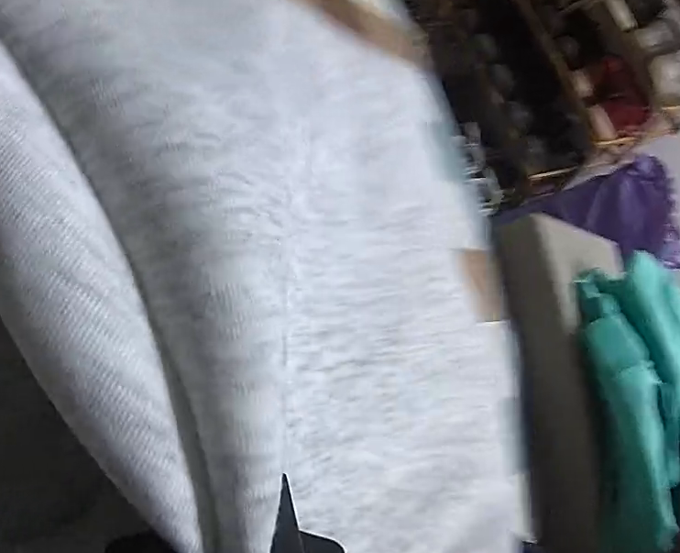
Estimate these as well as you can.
**Question:** Check whether the distance from the camera to the point at (557, 116) is below 3 feet.
**Answer:** no

**Question:** Looking at this photo, would you say the point at (676, 416) is nearer to the camera than the point at (97, 207)?
**Answer:** no

**Question:** From the camera's point of view, is the point at (573, 107) or the point at (433, 20) farther away?
**Answer:** the point at (433, 20)

